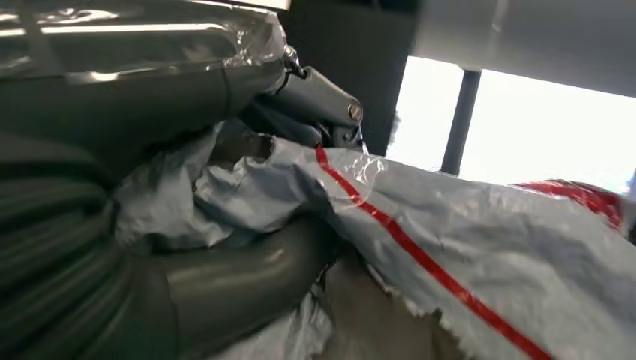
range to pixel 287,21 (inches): 16
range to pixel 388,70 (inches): 15
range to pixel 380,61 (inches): 15
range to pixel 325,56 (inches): 15
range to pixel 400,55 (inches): 15
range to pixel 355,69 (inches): 15
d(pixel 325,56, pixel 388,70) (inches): 3
